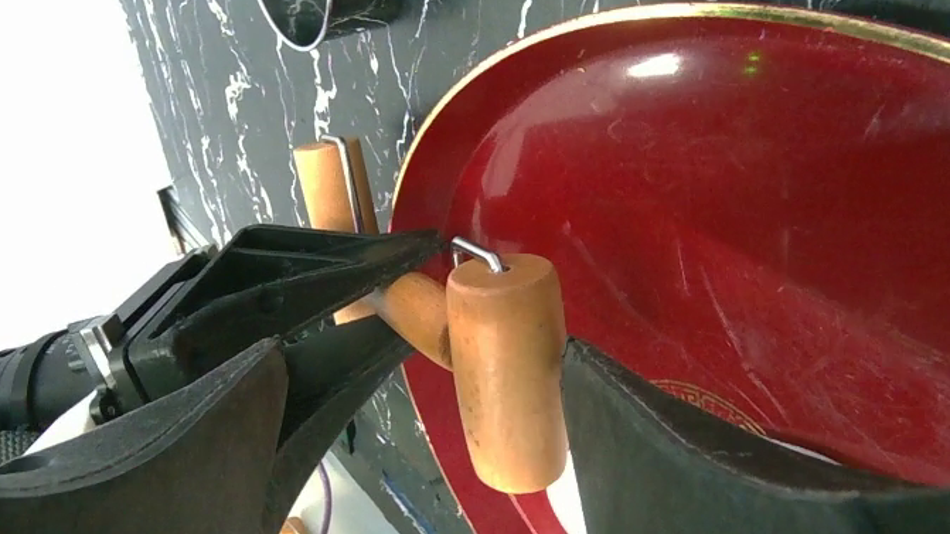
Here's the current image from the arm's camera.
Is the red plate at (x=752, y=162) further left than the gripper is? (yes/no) no
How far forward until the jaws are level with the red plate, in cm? 3.4 centimetres
